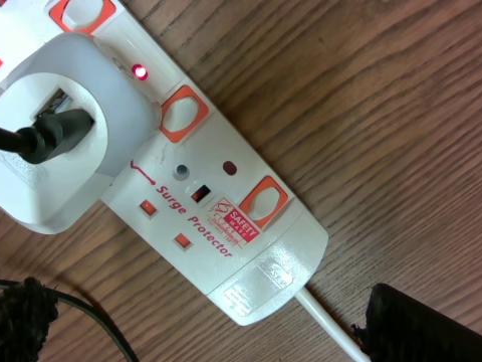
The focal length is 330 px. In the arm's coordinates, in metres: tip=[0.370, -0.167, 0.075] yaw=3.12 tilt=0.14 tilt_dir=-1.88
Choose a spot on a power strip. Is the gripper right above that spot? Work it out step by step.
Power strip: pixel (199, 195)
Where the gripper would land: (206, 220)
Offset right in the image ≈ -0.003 m
Offset up in the image ≈ 0.012 m
Image right, in the arm's axes = (cos(yaw), sin(yaw)) = (cos(3.12), sin(3.12)) = (-1.000, 0.022)
Image up, in the arm's axes = (-sin(yaw), cos(yaw)) = (-0.022, -1.000)
Move = offset right × image right + offset up × image up = -0.003 × (-1.000, 0.022) + 0.012 × (-0.022, -1.000) = (0.003, -0.012) m
New position = tip + move = (0.370, -0.167) + (0.003, -0.012) = (0.373, -0.179) m
Length of the move = √(0.003² + (-0.012)²) = 0.012 m
Lined up (within 0.02 m)? 0.012 < 0.02, so yes
